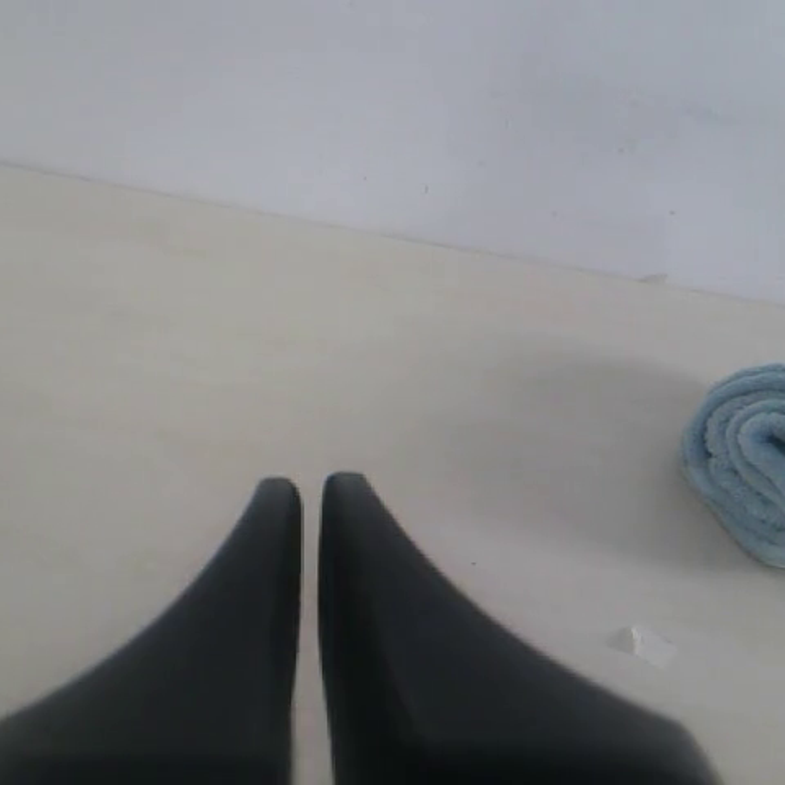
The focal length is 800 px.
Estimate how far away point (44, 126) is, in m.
0.619
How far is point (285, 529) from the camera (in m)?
0.097
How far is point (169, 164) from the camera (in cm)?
63.0
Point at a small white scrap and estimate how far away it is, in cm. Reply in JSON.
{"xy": [638, 641], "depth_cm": 35.1}
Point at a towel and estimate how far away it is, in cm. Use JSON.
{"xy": [759, 448], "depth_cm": 38.1}
